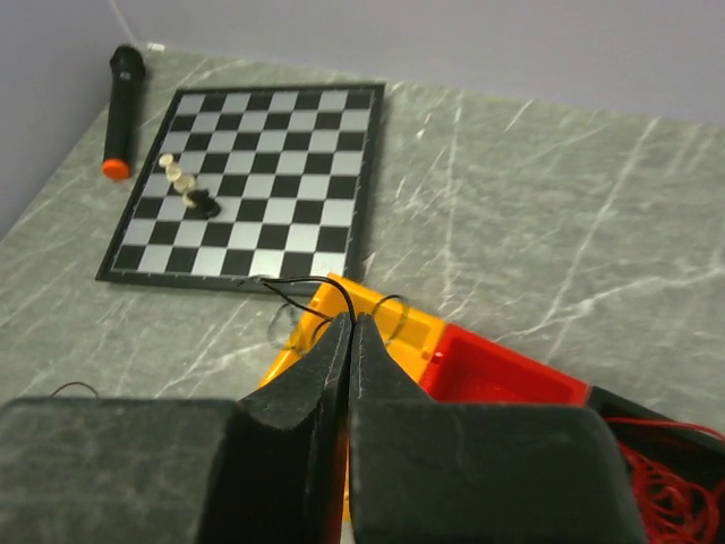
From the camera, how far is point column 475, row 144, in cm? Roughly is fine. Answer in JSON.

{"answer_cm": 56}

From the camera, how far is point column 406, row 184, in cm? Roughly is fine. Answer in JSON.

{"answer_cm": 55}

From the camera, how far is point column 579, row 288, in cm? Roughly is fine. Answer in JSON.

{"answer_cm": 46}

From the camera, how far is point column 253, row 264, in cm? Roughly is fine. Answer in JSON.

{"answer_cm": 51}

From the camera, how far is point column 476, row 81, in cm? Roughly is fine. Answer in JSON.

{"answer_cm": 59}

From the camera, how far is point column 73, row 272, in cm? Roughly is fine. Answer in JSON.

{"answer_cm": 57}

